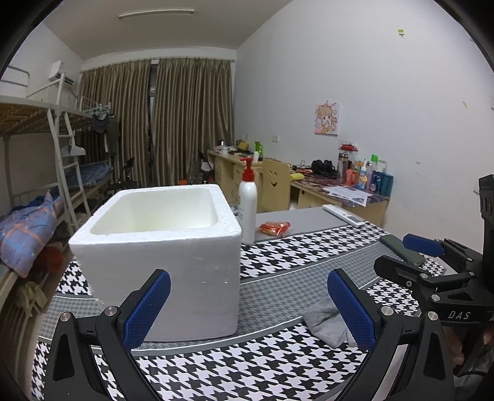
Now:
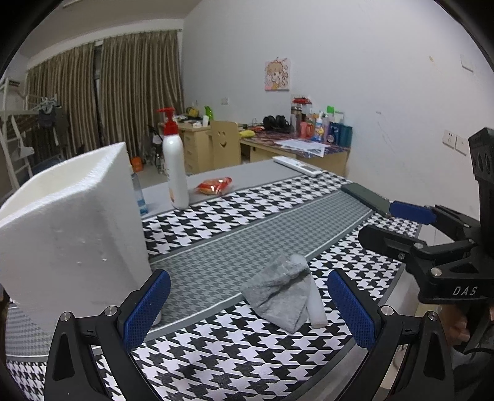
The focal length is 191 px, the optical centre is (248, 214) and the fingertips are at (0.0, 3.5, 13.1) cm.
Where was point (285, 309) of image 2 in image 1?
[332, 330]
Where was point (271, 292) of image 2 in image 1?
[325, 317]
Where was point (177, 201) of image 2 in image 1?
[246, 238]
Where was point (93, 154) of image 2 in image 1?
[189, 188]
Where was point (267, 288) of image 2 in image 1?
[323, 313]
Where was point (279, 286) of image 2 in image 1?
[331, 313]
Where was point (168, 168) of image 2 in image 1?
[243, 209]
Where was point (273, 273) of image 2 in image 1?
[326, 303]
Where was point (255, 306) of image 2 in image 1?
[312, 326]
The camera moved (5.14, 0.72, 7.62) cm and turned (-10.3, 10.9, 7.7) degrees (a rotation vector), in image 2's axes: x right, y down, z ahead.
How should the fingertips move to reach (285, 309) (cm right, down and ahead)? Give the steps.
Same point in image 1: (332, 330)
Lens distortion: too large to triangulate
Estimated depth ≈ 17.4 cm
Right of the camera ≈ 3.8 cm
Down from the camera ≈ 9.6 cm
From the fingertips = (right, down, depth) − fingertips = (3.8, 9.6, 17.4) − (0.0, 3.5, 13.1) = (3.8, 6.1, 4.3) cm
Would closing now pinch that exact spot? no
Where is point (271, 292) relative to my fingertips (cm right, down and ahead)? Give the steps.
Same point in image 1: (325, 317)
Lens distortion: too large to triangulate
Estimated depth ≈ 17.8 cm
Right of the camera ≈ 2.3 cm
Down from the camera ≈ 7.7 cm
From the fingertips = (right, down, depth) − fingertips = (2.3, 7.7, 17.8) − (0.0, 3.5, 13.1) = (2.3, 4.2, 4.7) cm
Would closing now pinch that exact spot? no
